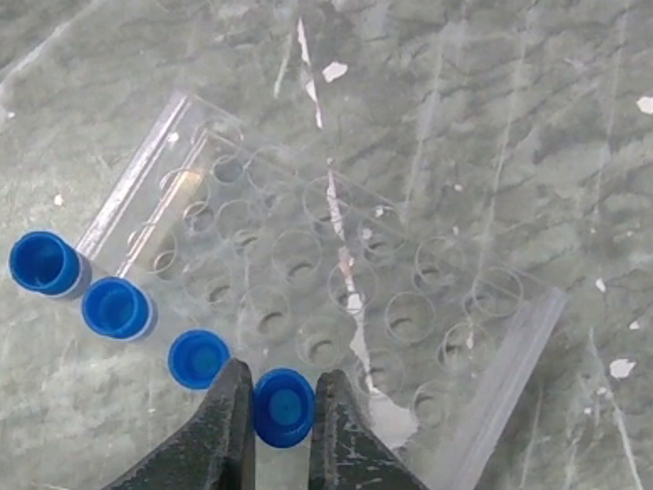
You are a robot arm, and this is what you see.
The range from the camera to the spot at pixel [532, 380] is 9.3 inches.
Straight-line distance, the spot at pixel [532, 380] to the spot at pixel [497, 193]: 2.5 inches.
From the lens, the spot at pixel [497, 193] is about 9.9 inches away.
A straight line from the spot at pixel [574, 297] to the spot at pixel [99, 26] would be 7.5 inches long.
The camera depth at the spot at pixel [0, 136] is 10.0 inches.
From the lens, the spot at pixel [574, 297] is about 9.6 inches away.
